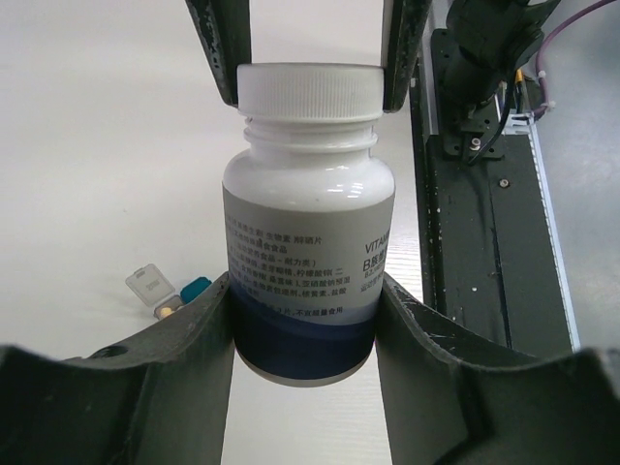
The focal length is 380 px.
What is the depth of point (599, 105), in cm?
46.6
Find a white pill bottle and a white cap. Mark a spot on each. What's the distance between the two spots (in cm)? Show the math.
White pill bottle: at (308, 198), depth ≈ 9.3 cm
White cap: at (295, 92), depth ≈ 8.7 cm
Difference in the image plane ≈ 2.4 cm
Depth difference = 9.3 - 8.7 = 0.6 cm
Total distance = √(difference in the image plane² + depth difference²) = √(2.4² + 0.6²) = 2.5 cm
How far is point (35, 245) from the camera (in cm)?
38.4
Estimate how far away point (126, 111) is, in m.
0.45
